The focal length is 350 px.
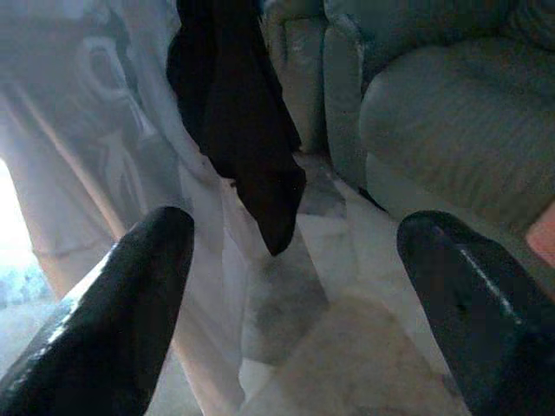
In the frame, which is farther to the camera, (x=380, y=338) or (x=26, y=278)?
(x=26, y=278)

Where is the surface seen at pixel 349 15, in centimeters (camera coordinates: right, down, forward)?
(15.7, -42.0, 75.3)

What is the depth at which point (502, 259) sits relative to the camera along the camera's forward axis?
0.224 ft

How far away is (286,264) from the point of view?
0.917 m

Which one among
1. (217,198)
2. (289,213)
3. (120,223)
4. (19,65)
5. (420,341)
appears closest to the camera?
(19,65)

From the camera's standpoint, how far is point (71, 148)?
323 millimetres

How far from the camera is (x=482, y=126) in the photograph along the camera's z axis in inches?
24.27

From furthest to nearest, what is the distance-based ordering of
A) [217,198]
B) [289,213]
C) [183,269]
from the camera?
1. [217,198]
2. [289,213]
3. [183,269]

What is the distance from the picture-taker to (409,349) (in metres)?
0.759

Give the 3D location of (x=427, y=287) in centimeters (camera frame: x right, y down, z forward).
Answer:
(3.8, 2.0, 8.6)

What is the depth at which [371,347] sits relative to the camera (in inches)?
30.16

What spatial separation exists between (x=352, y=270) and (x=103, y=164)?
2.240 ft

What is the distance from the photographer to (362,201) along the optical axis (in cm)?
104.6

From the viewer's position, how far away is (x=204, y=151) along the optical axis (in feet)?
1.324

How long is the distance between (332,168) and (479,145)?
56.9 centimetres

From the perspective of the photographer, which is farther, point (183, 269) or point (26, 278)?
point (26, 278)

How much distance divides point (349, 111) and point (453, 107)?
28.7cm

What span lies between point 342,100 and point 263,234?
0.539m

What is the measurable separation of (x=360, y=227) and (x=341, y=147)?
0.781 ft

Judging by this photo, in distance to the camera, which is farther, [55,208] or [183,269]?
[55,208]

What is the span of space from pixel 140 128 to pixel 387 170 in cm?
58.6

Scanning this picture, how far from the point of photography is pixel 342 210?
102.7 cm

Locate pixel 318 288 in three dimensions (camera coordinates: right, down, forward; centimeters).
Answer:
(10.1, 20.4, 86.8)
